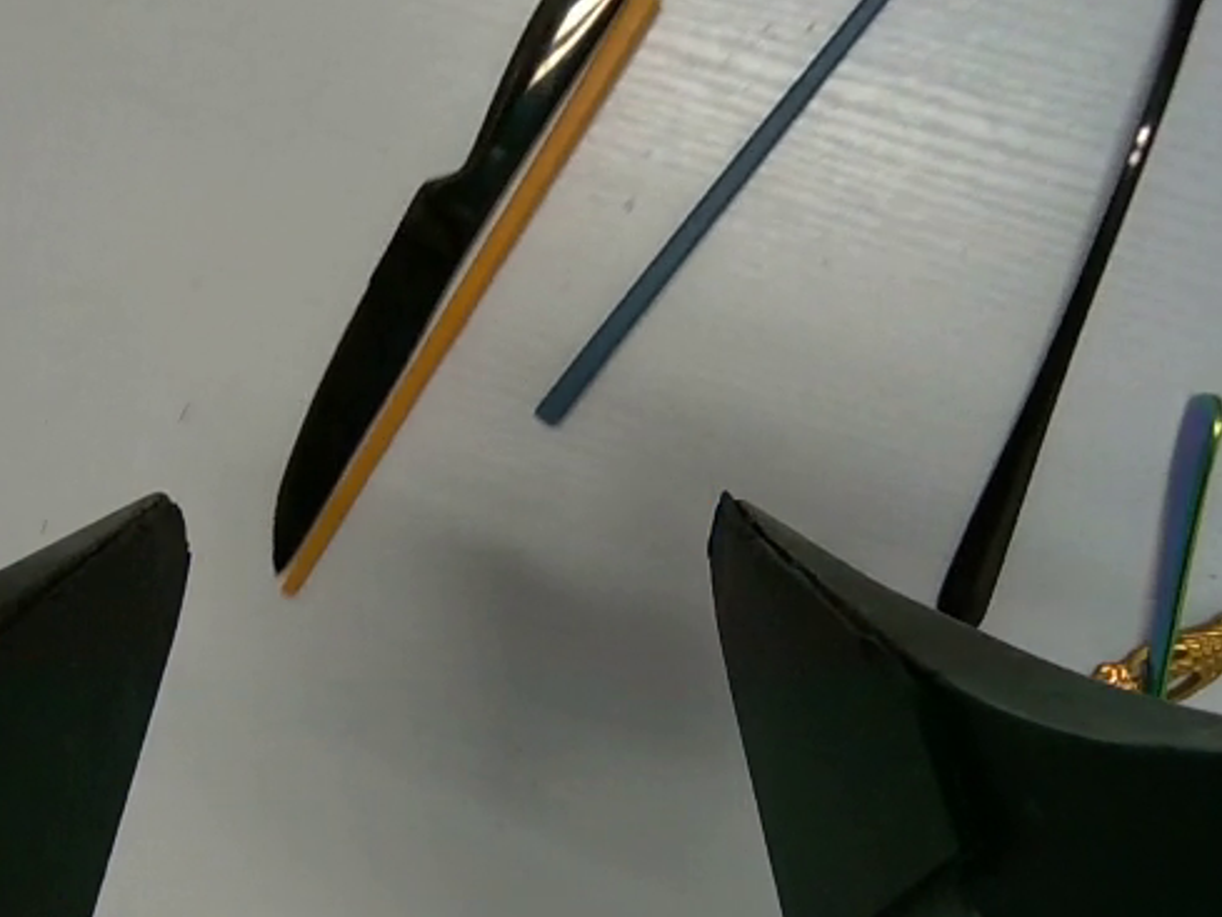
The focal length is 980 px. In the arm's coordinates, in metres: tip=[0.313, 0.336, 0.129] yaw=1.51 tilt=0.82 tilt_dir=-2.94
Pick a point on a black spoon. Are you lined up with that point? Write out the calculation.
Black spoon: pixel (1103, 236)
Going straight down, the gripper lands at: (577, 436)
Offset right in the picture ≈ 0.120 m
Offset up in the picture ≈ 0.051 m
Picture right, in the arm's axes = (cos(yaw), sin(yaw)) = (cos(1.51), sin(1.51)) = (0.061, 0.998)
Picture up, in the arm's axes = (-sin(yaw), cos(yaw)) = (-0.998, 0.061)
Move = offset right × picture right + offset up × picture up = 0.120 × (0.061, 0.998) + 0.051 × (-0.998, 0.061) = (-0.044, 0.123) m
New position = tip + move = (0.313, 0.336) + (-0.044, 0.123) = (0.269, 0.459) m
Distance to move = √((-0.044)² + 0.123²) = 0.131 m
Lined up (within 0.02 m)? 0.131 ≥ 0.02, so no
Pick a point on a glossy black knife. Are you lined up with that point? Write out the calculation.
Glossy black knife: pixel (543, 63)
Going straight down, the gripper lands at: (577, 436)
Offset right in the picture ≈ -0.009 m
Offset up in the picture ≈ 0.094 m
Picture right, in the arm's axes = (cos(yaw), sin(yaw)) = (cos(1.51), sin(1.51)) = (0.061, 0.998)
Picture up, in the arm's axes = (-sin(yaw), cos(yaw)) = (-0.998, 0.061)
Move = offset right × picture right + offset up × picture up = -0.009 × (0.061, 0.998) + 0.094 × (-0.998, 0.061) = (-0.094, -0.003) m
New position = tip + move = (0.313, 0.336) + (-0.094, -0.003) = (0.219, 0.333) m
Distance to move = √((-0.094)² + (-0.003)²) = 0.094 m
Lined up (within 0.02 m)? 0.094 ≥ 0.02, so no
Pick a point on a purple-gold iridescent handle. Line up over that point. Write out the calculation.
Purple-gold iridescent handle: pixel (1188, 525)
Going straight down, the gripper lands at: (577, 436)
Offset right in the picture ≈ 0.143 m
Offset up in the picture ≈ -0.015 m
Picture right, in the arm's axes = (cos(yaw), sin(yaw)) = (cos(1.51), sin(1.51)) = (0.061, 0.998)
Picture up, in the arm's axes = (-sin(yaw), cos(yaw)) = (-0.998, 0.061)
Move = offset right × picture right + offset up × picture up = 0.143 × (0.061, 0.998) + (-0.015) × (-0.998, 0.061) = (0.024, 0.142) m
New position = tip + move = (0.313, 0.336) + (0.024, 0.142) = (0.337, 0.478) m
Distance to move = √(0.024² + 0.142²) = 0.144 m
Lined up before the move (within 0.02 m)? 0.144 ≥ 0.02, so no
